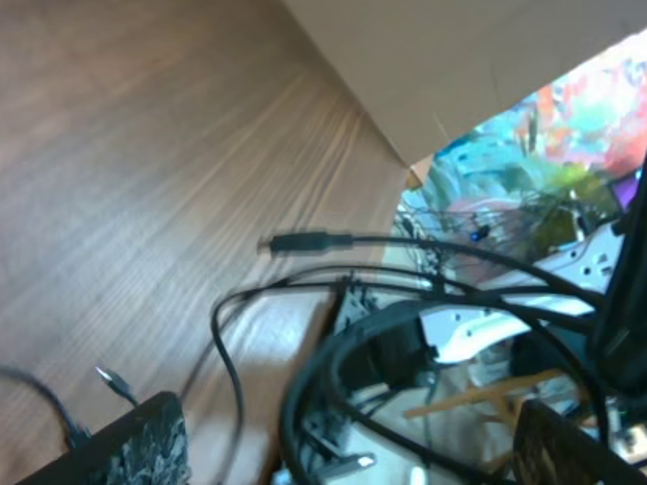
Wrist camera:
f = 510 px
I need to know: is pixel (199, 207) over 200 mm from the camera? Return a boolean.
true
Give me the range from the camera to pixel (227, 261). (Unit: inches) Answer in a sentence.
From where the picture was taken, pixel (227, 261) is about 21.8 in away.
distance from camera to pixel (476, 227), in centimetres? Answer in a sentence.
Pixel (476, 227) has a depth from the camera of 273.8 cm.
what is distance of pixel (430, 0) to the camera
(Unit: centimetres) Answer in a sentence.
In camera coordinates, pixel (430, 0) has a depth of 81.3 cm.
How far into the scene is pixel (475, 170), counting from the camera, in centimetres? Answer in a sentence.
The distance between the lens and pixel (475, 170) is 256.7 cm.
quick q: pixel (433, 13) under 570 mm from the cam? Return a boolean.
false
